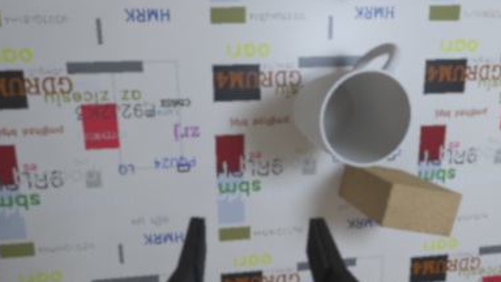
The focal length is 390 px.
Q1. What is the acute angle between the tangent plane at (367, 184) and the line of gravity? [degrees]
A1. 0°

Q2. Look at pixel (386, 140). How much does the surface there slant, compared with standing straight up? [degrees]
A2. 1°

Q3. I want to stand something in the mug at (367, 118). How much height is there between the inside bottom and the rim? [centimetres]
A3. 10 cm

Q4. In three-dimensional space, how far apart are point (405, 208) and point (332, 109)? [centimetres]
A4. 13 cm

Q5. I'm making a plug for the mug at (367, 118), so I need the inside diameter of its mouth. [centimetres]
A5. 8 cm

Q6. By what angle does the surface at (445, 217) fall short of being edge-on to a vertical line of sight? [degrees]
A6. 90°

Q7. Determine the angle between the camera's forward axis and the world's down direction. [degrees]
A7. 13°

